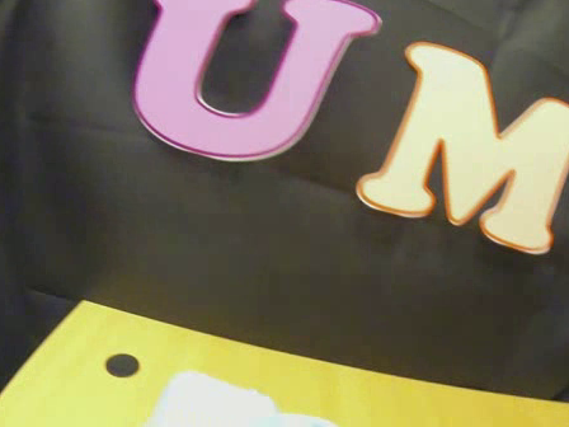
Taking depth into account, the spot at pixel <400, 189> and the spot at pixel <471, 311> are 0.293 m apart.
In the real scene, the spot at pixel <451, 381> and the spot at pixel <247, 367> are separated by 0.426 m, point to point.
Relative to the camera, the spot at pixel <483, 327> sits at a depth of 0.657 m.
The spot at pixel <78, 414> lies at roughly 0.428 m from the camera.
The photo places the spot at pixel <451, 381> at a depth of 0.703 m.
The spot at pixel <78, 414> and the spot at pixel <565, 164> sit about 0.840 m from each other.
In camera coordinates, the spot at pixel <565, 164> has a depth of 0.549 m.
